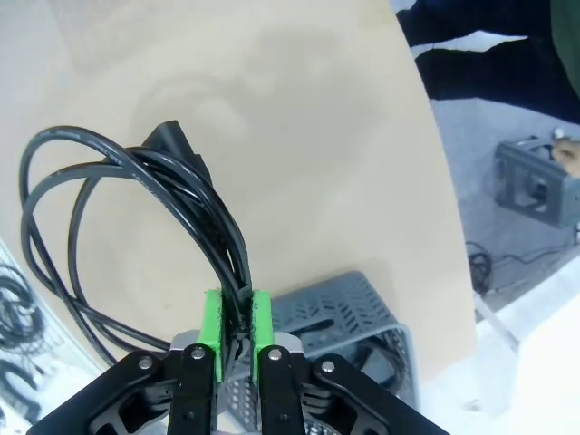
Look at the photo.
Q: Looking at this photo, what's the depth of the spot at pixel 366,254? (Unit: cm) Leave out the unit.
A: 41.5
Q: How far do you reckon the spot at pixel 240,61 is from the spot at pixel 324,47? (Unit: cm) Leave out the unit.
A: 9.0
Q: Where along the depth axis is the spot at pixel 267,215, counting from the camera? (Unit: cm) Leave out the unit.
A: 38.1
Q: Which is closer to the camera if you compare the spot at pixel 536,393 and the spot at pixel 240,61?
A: spot at pixel 240,61
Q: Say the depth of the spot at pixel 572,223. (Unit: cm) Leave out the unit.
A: 103.7
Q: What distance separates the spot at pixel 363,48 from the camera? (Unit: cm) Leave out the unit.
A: 31.7
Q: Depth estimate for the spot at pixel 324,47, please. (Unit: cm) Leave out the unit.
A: 31.4
